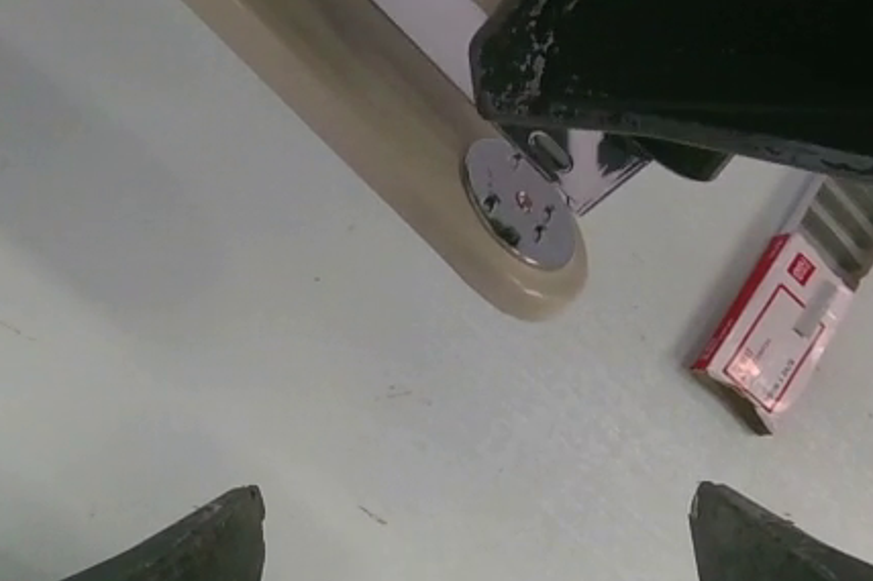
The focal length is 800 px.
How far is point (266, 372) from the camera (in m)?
0.24
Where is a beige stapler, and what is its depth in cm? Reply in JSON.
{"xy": [337, 86], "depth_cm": 14.2}
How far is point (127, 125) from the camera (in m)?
0.23
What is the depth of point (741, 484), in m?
0.30
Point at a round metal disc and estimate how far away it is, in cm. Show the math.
Position in the image: (521, 208)
Opposite edges: (472, 142), (568, 262)
Span in the image = sqrt((568 - 472)^2 + (262 - 142)^2) = 154 px
True span: about 3.1 cm
Distance = focal length * true span / span in the image = 800 * 3.1 / 154 = 16.1 cm
